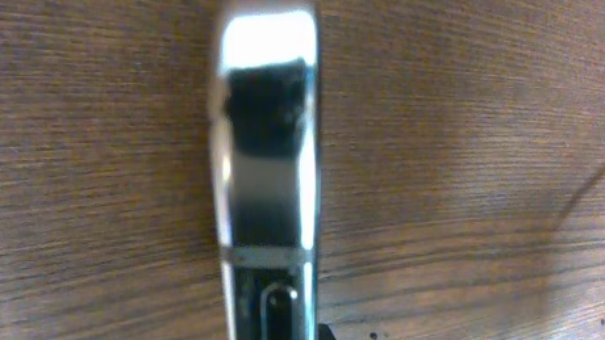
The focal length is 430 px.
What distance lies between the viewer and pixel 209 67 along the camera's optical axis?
4.18 inches

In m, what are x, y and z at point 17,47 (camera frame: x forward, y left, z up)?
(0.087, 0.058, 0.025)

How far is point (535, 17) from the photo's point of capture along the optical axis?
16.1 centimetres

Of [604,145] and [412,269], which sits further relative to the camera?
[604,145]

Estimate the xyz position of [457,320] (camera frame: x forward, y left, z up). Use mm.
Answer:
(172, -64, -62)

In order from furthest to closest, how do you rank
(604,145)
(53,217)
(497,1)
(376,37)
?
(604,145)
(497,1)
(376,37)
(53,217)

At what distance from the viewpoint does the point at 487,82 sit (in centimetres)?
15.5

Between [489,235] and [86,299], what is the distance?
147 mm

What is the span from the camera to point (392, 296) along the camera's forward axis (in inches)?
5.99

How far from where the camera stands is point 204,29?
104mm

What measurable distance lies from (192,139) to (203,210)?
0.062ft

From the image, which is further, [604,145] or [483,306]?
[604,145]

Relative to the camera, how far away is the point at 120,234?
10.3 cm

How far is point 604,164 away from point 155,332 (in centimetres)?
21.0

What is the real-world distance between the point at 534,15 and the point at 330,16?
88mm

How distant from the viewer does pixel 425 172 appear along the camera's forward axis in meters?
0.148

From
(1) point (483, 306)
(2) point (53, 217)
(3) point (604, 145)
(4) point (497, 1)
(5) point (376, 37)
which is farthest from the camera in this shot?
(3) point (604, 145)

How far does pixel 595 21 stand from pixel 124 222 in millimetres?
195

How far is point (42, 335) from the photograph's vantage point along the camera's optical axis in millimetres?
98

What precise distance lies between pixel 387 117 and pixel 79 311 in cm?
10.2

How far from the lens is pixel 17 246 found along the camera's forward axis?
9.3cm

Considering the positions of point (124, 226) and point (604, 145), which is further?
point (604, 145)

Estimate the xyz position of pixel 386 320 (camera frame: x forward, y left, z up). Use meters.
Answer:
(0.153, -0.030, -0.055)
